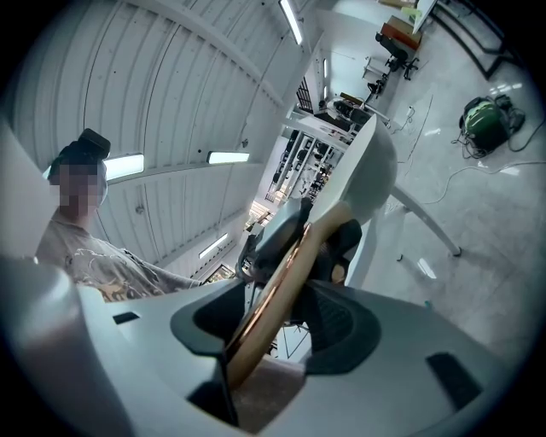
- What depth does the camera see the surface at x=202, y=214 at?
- 9.4 feet
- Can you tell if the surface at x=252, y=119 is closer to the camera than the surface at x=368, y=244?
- Nope
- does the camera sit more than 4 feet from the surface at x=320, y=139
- Yep
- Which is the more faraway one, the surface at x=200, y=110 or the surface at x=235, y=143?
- The surface at x=235, y=143
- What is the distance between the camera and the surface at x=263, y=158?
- 12.8 feet
